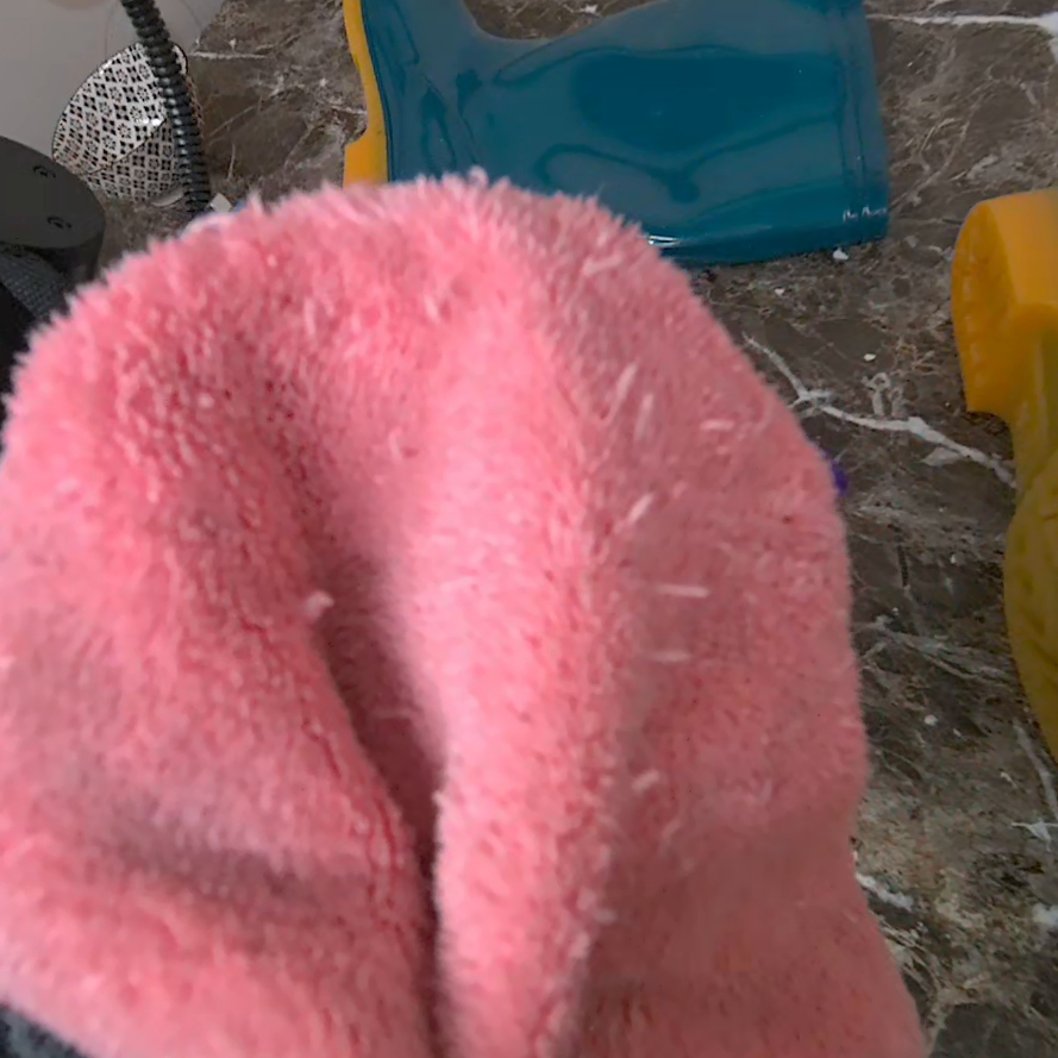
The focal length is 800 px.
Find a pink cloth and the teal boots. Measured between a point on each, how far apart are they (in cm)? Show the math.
Pink cloth: at (394, 609), depth ≈ 7.4 cm
Teal boots: at (642, 119), depth ≈ 41.6 cm
Gap across the image ≈ 25.0 cm
Depth gap = 41.6 − 7.4 = 34.2 cm
Total distance = √(gap across the image² + depth gap²) = √(25.0² + 34.2²) = 42.4 cm
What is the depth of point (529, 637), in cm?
6.9
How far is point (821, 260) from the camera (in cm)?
39.1
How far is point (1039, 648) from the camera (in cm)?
26.7
